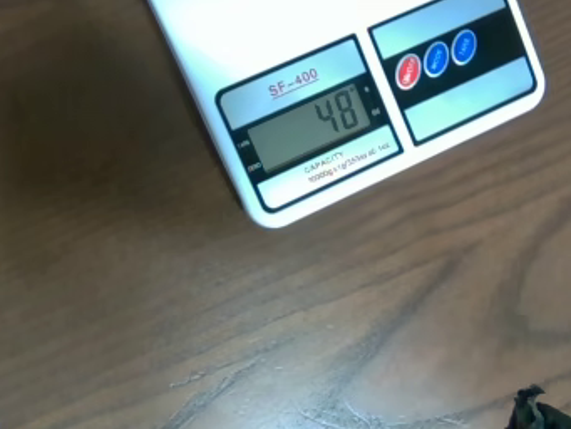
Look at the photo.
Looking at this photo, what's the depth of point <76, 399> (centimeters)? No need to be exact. 22 cm
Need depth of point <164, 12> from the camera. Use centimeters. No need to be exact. 22 cm
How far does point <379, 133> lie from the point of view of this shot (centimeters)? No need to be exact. 24 cm
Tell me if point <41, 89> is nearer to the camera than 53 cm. yes
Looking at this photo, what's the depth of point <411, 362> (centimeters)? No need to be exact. 25 cm
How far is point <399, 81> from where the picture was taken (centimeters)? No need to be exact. 24 cm
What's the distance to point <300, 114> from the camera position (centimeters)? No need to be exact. 23 cm
